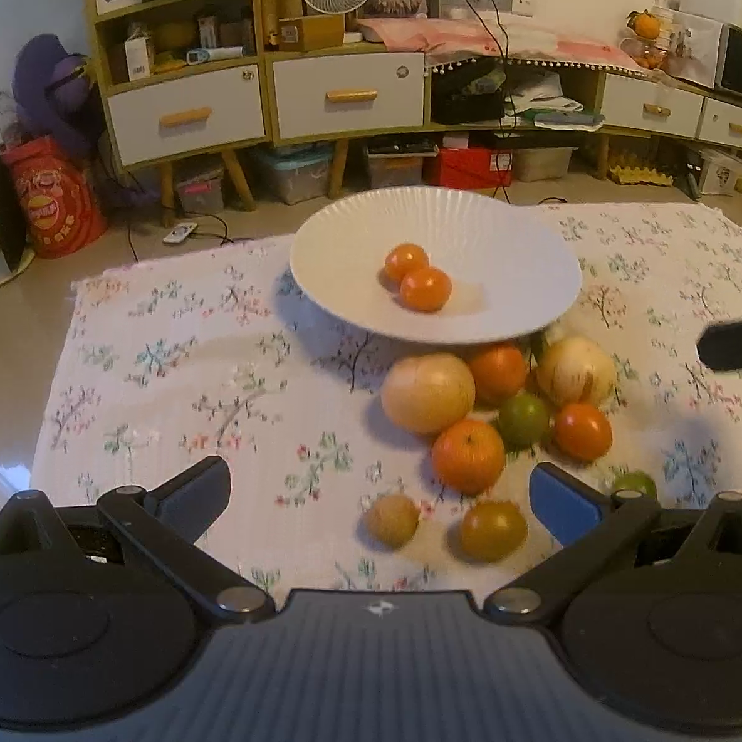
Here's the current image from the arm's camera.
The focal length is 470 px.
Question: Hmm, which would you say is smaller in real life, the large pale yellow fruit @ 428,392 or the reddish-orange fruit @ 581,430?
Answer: the reddish-orange fruit

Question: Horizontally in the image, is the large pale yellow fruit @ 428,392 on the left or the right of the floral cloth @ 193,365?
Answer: right

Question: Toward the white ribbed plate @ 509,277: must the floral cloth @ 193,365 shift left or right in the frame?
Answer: right

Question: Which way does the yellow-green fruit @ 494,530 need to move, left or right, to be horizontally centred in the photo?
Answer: left

